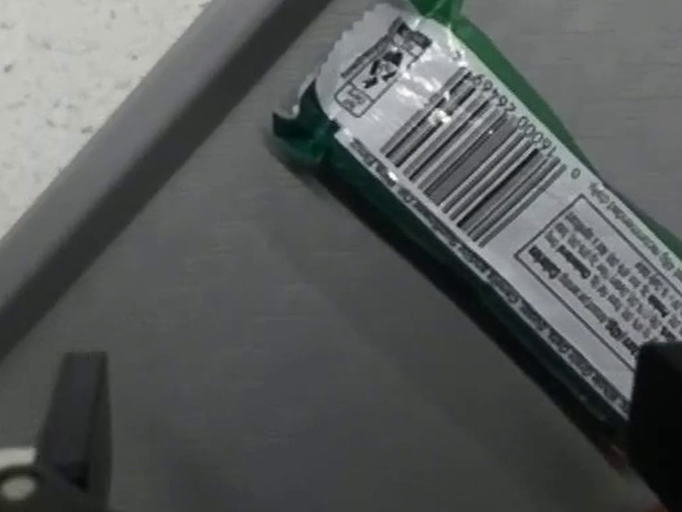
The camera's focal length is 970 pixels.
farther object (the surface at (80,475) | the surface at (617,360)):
the surface at (617,360)
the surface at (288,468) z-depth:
254 millimetres
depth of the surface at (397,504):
260 millimetres
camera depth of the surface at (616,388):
232 millimetres
